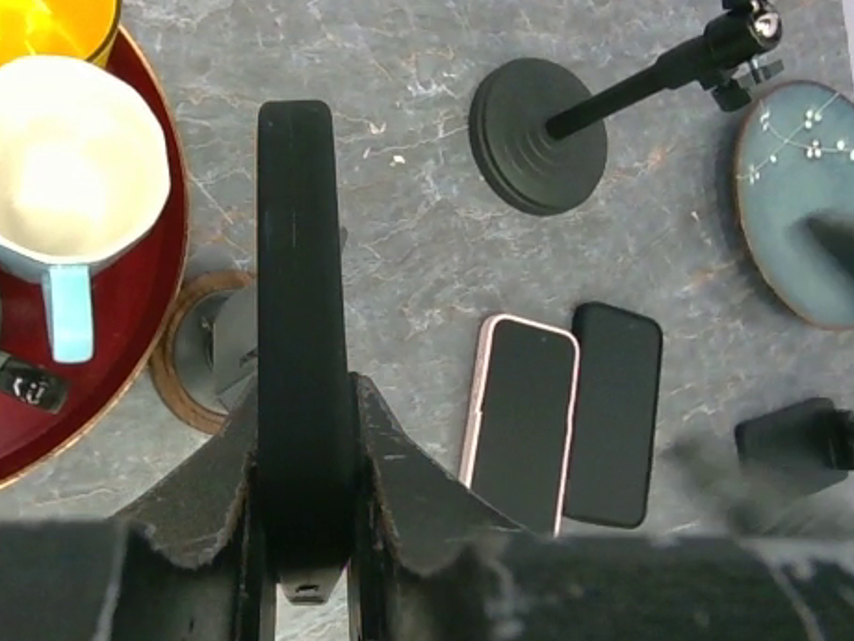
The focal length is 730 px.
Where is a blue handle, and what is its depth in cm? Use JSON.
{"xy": [69, 314], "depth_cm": 28.3}
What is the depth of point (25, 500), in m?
0.364
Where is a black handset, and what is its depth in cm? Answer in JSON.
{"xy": [615, 413], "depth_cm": 50.5}
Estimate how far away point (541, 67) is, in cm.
51.0
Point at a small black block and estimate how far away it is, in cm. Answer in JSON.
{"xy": [815, 446], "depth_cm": 59.0}
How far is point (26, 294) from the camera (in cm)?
36.9
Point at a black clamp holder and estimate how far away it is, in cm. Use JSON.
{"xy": [537, 134], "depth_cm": 49.9}
